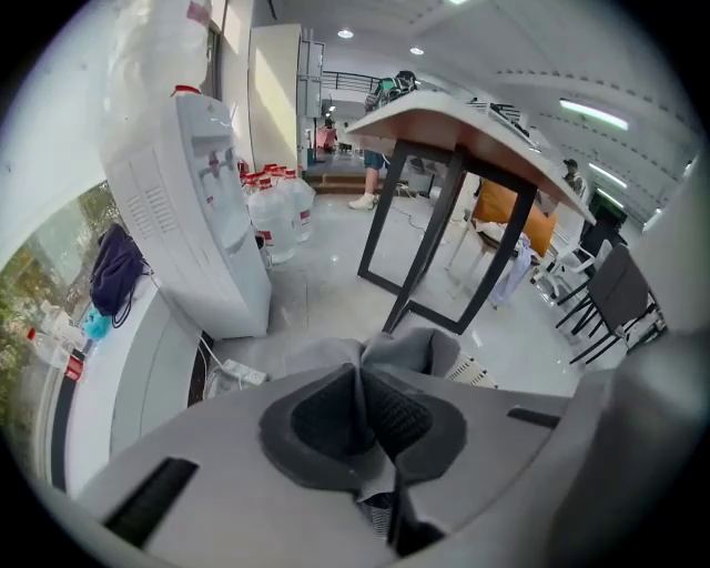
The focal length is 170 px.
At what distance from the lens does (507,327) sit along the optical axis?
842 mm

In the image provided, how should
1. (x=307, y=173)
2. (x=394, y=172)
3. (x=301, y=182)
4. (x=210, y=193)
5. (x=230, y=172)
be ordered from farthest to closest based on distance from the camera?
1. (x=307, y=173)
2. (x=301, y=182)
3. (x=394, y=172)
4. (x=230, y=172)
5. (x=210, y=193)

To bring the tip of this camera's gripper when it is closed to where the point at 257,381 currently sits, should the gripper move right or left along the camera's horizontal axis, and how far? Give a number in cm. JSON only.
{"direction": "left", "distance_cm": 38.0}

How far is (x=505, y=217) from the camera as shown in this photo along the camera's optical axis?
2.209ft

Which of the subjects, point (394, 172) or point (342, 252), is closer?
point (394, 172)

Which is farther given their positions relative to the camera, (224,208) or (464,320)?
(464,320)

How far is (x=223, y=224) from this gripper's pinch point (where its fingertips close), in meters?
0.520

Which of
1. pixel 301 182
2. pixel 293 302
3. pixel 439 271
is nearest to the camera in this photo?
pixel 293 302

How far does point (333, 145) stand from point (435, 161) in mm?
6076

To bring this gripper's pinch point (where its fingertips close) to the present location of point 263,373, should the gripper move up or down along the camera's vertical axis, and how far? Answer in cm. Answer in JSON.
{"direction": "down", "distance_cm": 30.7}

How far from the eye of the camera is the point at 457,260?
4.325 ft

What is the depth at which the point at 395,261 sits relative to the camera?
3.992 feet

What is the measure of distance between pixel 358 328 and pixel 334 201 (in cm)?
182.8

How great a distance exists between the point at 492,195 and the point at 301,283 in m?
1.176

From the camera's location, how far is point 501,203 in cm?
65.7

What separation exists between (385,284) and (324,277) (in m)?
0.371

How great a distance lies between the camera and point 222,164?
1.099 ft

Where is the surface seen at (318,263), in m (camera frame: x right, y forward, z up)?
(-0.243, 1.105, 0.131)

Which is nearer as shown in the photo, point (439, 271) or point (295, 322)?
point (295, 322)

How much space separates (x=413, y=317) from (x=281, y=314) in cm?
68.6

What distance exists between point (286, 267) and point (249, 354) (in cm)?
58.7

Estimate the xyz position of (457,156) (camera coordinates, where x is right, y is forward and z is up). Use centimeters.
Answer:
(21.2, 26.5, 26.1)

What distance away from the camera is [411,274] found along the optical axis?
17.95 inches

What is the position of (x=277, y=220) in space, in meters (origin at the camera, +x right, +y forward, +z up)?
(-0.451, 0.896, 0.368)

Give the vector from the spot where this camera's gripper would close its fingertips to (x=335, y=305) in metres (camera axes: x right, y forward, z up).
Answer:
(-0.111, 0.762, -0.067)

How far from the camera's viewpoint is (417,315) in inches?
34.14

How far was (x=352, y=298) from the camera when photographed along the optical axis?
0.917 metres
